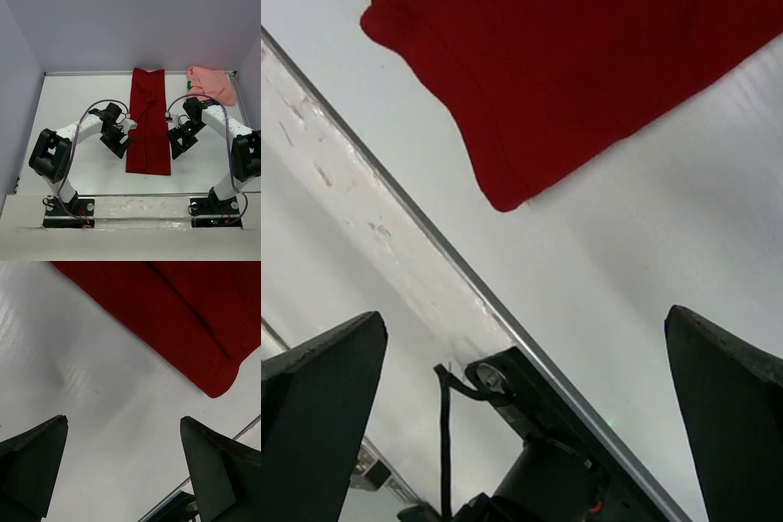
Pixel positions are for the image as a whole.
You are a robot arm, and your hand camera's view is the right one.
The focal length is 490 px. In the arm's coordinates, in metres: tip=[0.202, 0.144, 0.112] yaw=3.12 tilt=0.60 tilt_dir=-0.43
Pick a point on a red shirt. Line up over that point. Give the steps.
Red shirt: at (615, 54)
Going straight down, the gripper lands at: (640, 192)
Gap right in the picture ≈ -0.011 m
Gap up in the picture ≈ 0.058 m
Picture right, in the arm's axes = (cos(yaw), sin(yaw)) = (cos(3.12), sin(3.12)) = (-1.000, 0.022)
Picture up, in the arm's axes = (-sin(yaw), cos(yaw)) = (-0.022, -1.000)
Move = gap right × picture right + gap up × picture up = -0.011 × (-1.000, 0.022) + 0.058 × (-0.022, -1.000) = (0.010, -0.058) m
New position = tip + move = (0.202, 0.144) + (0.010, -0.058) = (0.212, 0.086) m
Distance to move = √(0.010² + (-0.058)²) = 0.059 m
Lined up before moving (within 0.02 m)? 0.059 ≥ 0.02, so no
